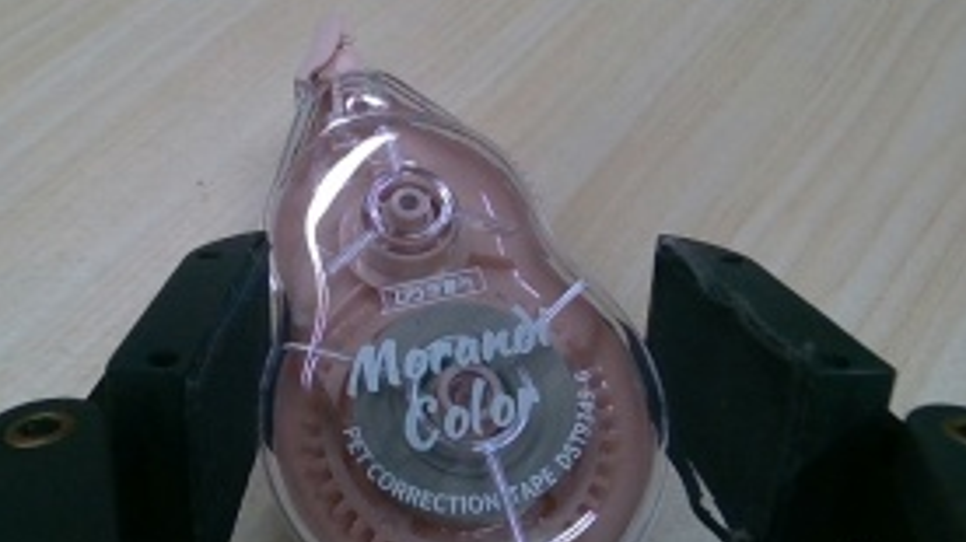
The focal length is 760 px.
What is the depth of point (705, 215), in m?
0.15
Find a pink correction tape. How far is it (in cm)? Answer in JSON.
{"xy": [467, 435], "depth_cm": 7.8}
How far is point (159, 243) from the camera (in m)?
0.14
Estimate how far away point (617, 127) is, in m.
0.16
